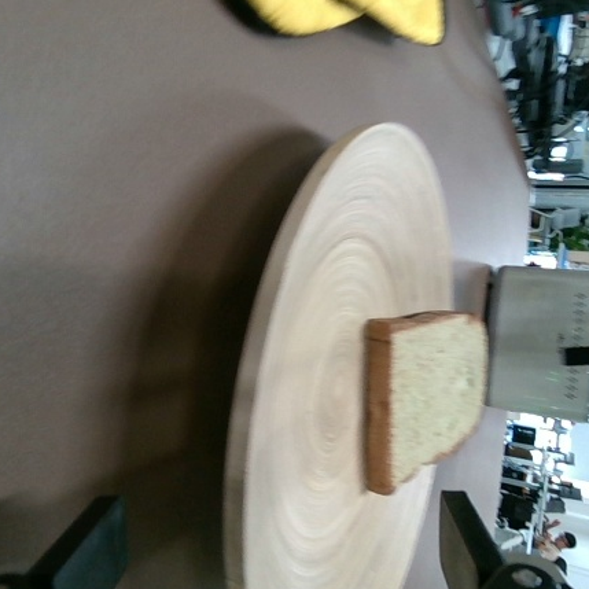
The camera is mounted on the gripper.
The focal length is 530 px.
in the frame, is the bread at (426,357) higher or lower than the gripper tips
higher
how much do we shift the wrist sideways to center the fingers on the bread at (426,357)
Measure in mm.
right: 84 mm
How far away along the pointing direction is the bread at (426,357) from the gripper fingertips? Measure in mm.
203 mm
